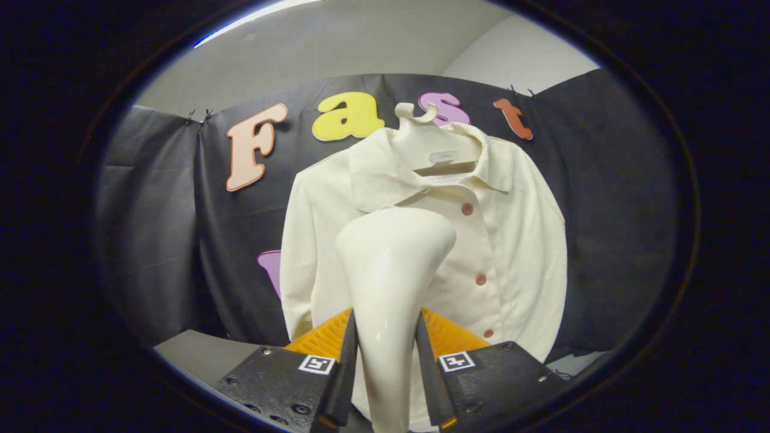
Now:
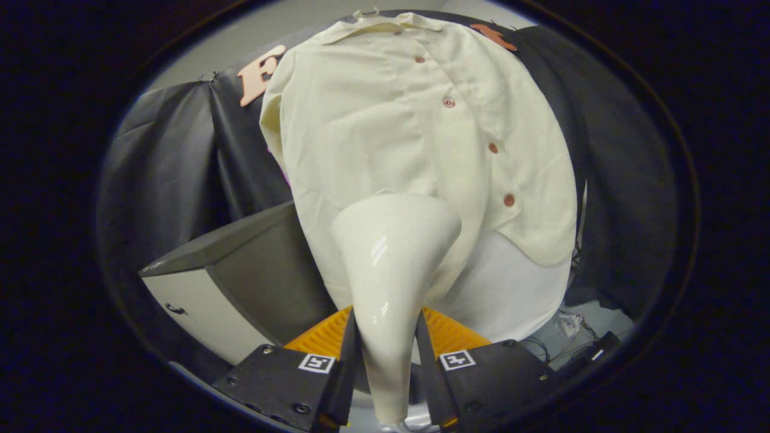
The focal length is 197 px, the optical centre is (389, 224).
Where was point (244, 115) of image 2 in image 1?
[231, 202]
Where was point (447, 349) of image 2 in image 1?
on the gripper
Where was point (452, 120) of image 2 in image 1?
hidden
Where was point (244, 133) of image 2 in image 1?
[234, 225]
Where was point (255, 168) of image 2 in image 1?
[245, 269]
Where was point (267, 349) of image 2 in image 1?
on the gripper
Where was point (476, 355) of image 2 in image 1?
on the gripper
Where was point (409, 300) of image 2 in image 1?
moved
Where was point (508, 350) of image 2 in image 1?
on the gripper
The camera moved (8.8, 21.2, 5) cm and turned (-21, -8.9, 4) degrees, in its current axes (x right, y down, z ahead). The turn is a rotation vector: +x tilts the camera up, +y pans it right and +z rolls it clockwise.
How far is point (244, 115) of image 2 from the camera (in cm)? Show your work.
Same point in image 1: (231, 202)
Lens distortion: too large to triangulate
Estimated depth ≈ 44.0 cm
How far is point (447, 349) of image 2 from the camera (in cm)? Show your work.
Same point in image 1: it moves with the camera, so can't triangulate
Estimated depth ≈ 7.8 cm
